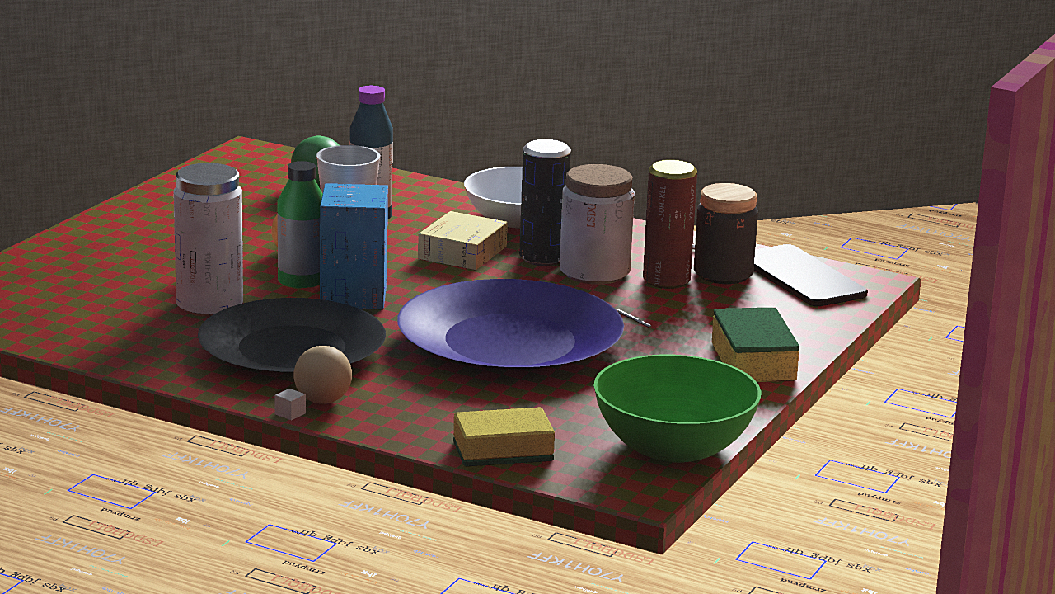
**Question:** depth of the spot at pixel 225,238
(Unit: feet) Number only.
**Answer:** 8.5

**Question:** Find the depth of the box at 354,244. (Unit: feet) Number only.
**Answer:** 8.6

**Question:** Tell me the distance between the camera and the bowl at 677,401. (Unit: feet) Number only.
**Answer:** 7.9

